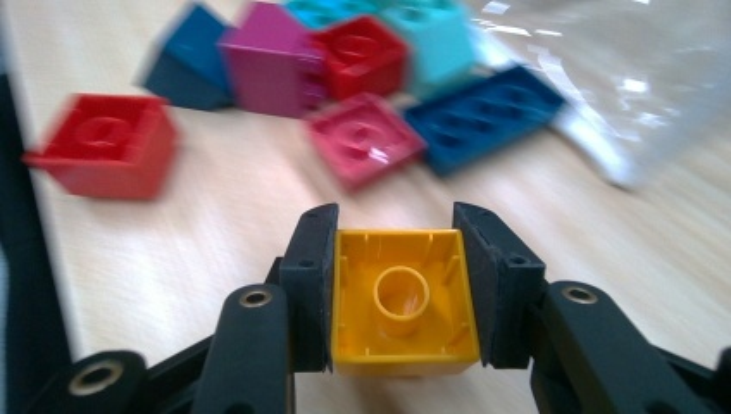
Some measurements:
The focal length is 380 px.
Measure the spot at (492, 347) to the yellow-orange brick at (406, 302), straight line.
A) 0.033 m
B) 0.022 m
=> B
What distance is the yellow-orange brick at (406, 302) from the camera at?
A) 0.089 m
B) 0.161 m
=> A
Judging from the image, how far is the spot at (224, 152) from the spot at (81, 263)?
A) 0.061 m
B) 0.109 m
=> A
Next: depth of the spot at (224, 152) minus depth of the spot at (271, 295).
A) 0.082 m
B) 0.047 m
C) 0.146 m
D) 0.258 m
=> A
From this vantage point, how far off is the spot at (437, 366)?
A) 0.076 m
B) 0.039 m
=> A
